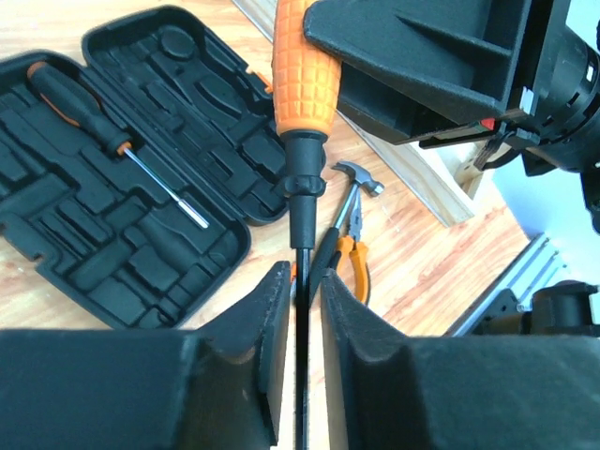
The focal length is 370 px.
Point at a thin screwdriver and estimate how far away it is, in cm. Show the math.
Location: (66, 96)
Edge pixels: (32, 64), (207, 225)
Apparent size = √((207 - 32)² + (225 - 64)²) = 238 px
True size ≈ 19.9 cm
Distance = focal length · true size / apparent size = 370 · 19.9 / 238 = 30.9 cm
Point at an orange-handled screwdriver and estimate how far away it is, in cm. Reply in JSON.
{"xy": [307, 74], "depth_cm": 12.5}
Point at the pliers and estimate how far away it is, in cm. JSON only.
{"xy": [349, 247], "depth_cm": 42.3}
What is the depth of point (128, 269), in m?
0.30
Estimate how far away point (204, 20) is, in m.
0.46
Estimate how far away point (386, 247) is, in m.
0.48
